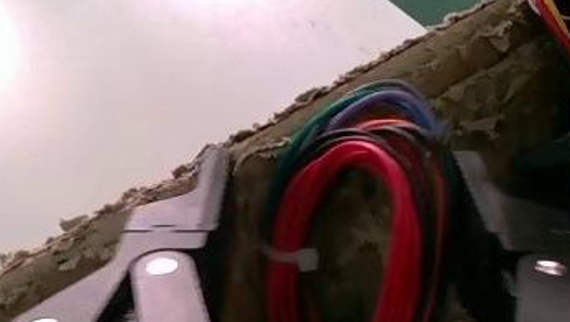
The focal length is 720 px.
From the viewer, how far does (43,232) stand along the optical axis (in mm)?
540

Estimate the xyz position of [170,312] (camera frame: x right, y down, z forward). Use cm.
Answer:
(-1.7, 2.3, 10.6)

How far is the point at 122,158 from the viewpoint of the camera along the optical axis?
574 millimetres

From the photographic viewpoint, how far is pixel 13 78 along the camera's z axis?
0.659m

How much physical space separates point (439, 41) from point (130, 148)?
425 mm

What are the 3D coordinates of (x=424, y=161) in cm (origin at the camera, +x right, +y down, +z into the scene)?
(3.0, 0.0, 15.1)

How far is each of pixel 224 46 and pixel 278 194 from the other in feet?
1.604

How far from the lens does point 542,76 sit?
0.643ft

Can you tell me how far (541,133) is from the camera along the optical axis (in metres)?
0.203

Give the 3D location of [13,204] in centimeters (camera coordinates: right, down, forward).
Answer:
(-21.1, 3.4, 56.2)

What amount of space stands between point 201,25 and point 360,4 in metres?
0.147

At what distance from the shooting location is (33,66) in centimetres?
66.6

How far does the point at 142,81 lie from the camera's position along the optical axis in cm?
62.9

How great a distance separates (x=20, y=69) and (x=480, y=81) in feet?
1.846

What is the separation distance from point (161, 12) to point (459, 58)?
536mm

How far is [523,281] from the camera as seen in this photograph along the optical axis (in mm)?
110

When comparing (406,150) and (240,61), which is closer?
(406,150)

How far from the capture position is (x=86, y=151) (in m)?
0.586
